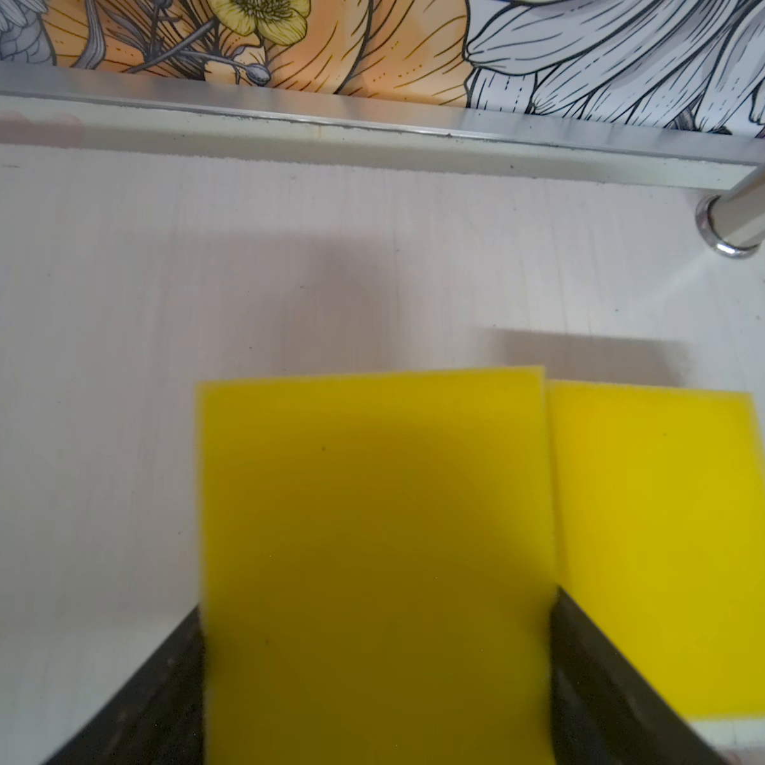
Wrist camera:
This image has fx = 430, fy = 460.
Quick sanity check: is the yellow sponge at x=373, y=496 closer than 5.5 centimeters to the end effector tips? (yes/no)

Yes

